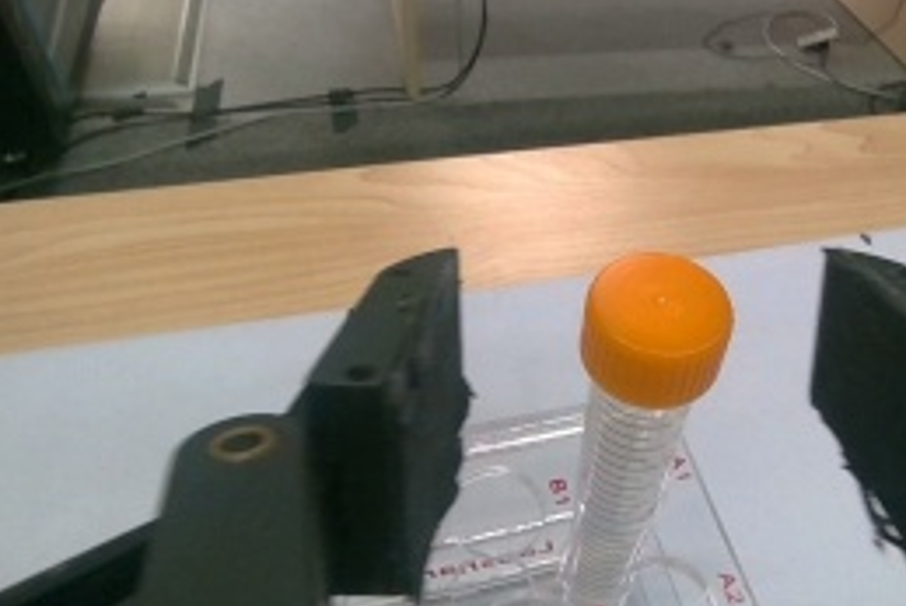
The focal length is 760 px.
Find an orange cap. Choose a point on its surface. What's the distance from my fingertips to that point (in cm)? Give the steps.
Where the fingertips would meet: at (630, 311), depth ≈ 11.2 cm
Orange cap: at (659, 306), depth ≈ 10.4 cm
Forward = object depth − fingertip depth = 10.4 − 11.2 = -0.8 cm
Right of the fingertips ≈ 0.3 cm
Down from the fingertips ≈ -0.1 cm
Distance = √(forward² + right² + down²) = √((-0.8)² + 0.3² + (-0.1)²) = 0.9 cm
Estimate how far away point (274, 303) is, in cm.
28.2
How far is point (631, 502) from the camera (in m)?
0.12
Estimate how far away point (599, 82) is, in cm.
161.5
